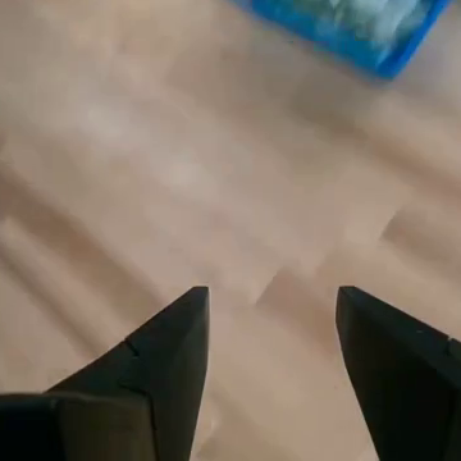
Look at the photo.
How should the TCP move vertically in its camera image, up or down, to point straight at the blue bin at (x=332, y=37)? up
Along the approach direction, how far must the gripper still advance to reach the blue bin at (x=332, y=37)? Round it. 19 centimetres
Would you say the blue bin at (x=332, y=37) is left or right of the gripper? right
